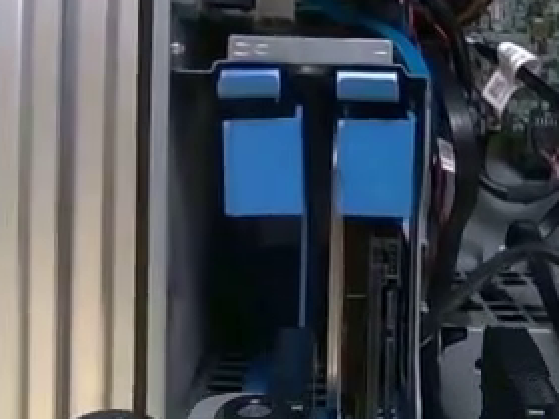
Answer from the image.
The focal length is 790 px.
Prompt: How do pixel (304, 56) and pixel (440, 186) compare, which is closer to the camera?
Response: pixel (304, 56)

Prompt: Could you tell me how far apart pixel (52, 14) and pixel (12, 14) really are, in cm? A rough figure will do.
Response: 2

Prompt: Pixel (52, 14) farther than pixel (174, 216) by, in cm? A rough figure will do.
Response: 15

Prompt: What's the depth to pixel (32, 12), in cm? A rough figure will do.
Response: 36

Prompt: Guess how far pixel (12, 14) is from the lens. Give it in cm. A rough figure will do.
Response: 36

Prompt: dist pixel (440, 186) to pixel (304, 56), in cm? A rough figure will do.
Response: 7

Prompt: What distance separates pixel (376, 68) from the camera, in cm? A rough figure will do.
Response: 21

